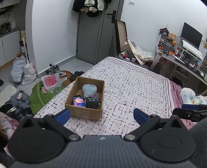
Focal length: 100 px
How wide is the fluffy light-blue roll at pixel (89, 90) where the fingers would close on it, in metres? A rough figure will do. About 0.07 metres
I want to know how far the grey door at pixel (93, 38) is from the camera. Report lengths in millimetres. About 1544 millimetres
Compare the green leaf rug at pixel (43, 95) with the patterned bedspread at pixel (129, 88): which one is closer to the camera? The patterned bedspread
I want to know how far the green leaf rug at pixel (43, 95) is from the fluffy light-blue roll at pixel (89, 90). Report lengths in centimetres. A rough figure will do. About 88 centimetres
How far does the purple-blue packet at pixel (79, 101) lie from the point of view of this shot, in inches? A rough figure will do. About 17 inches
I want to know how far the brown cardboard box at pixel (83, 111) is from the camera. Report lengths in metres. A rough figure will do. About 0.38 metres
